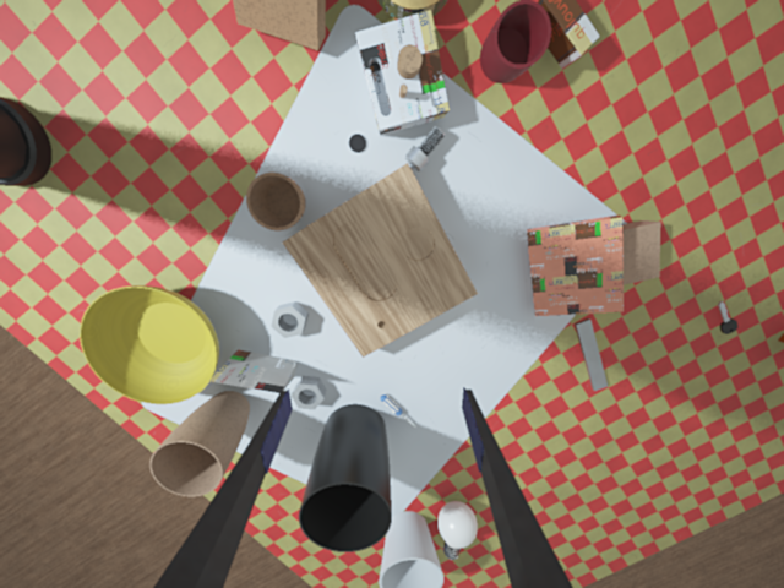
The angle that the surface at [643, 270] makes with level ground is 0°.
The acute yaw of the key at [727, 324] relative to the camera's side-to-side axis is 58°.
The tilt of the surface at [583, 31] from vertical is 90°.
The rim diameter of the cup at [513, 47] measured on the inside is 4.7cm.
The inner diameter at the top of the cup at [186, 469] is 7.3cm.
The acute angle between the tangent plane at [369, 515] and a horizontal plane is 89°.
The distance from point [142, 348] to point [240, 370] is 14.3cm.
